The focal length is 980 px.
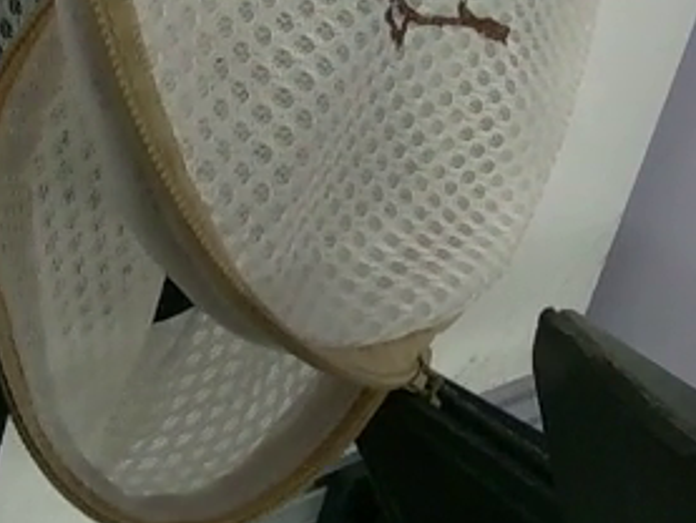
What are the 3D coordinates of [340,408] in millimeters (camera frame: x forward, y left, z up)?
(169, 1, -24)

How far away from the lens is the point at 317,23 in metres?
0.124

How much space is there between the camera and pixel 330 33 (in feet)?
0.413

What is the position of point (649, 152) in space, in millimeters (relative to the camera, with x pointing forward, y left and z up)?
(805, -249, 91)

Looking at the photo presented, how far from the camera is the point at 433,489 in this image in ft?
0.607

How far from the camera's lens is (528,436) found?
18.2 cm

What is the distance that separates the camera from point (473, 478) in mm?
178

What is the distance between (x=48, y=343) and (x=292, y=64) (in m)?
0.052

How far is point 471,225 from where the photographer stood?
0.547 feet

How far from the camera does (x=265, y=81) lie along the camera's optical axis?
12.0cm

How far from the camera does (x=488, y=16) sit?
0.501ft

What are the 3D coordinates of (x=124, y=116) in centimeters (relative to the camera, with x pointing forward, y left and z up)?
(10.7, 2.5, 1.6)

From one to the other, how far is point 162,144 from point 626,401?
57 millimetres

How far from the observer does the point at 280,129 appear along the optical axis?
12.5cm
